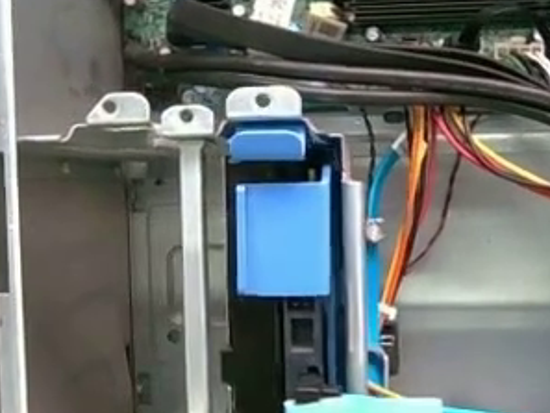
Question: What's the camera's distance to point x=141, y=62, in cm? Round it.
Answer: 28 centimetres

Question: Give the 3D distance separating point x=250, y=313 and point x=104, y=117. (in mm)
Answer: 58 millimetres

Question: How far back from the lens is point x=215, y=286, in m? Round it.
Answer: 0.18 metres

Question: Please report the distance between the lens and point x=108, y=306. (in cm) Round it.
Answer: 30 centimetres

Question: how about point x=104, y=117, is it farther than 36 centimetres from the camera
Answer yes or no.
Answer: no

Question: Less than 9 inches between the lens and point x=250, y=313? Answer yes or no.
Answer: yes

